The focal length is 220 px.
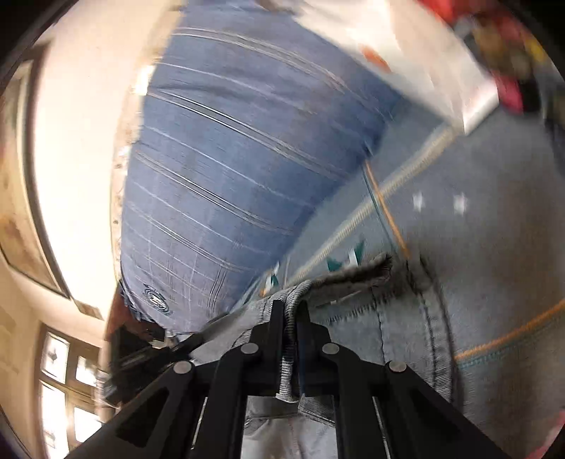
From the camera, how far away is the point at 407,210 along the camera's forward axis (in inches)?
8.34

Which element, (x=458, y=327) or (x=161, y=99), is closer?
(x=458, y=327)

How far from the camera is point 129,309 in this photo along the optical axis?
35.30 inches

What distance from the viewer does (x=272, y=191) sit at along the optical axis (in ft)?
1.304

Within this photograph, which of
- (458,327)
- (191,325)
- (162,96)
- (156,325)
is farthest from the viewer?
(156,325)

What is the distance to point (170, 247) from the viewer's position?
54.1 centimetres

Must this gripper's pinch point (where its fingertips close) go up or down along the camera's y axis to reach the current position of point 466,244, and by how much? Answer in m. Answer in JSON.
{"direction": "up", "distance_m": 0.040}

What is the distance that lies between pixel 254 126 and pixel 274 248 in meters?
0.269

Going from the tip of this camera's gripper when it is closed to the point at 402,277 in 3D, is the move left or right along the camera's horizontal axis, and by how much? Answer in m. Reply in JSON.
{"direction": "right", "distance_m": 0.115}

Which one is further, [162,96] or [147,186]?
[147,186]

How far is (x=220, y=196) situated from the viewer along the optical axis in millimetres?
423

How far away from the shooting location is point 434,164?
187mm

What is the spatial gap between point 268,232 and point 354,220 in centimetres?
21.7

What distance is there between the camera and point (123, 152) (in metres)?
0.541

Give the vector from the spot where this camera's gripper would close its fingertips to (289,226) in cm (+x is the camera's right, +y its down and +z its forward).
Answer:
(0.6, -8.3, 32.4)

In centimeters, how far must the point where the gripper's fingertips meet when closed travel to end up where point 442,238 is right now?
15.8

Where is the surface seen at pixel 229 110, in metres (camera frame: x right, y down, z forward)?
(-0.098, -0.241, 0.313)

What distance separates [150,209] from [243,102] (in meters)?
0.357

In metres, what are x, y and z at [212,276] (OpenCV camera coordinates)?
(-0.205, 0.075, 0.574)

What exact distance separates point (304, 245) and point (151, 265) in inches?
20.23

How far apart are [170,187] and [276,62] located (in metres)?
0.341

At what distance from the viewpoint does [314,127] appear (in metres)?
0.313

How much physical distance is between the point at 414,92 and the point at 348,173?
0.633 ft

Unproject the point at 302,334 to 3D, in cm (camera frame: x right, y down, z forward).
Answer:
(0.7, 4.0, 9.7)

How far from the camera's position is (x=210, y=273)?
0.570 metres

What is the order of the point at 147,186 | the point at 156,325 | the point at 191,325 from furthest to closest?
the point at 156,325, the point at 191,325, the point at 147,186

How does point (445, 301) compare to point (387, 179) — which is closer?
point (445, 301)
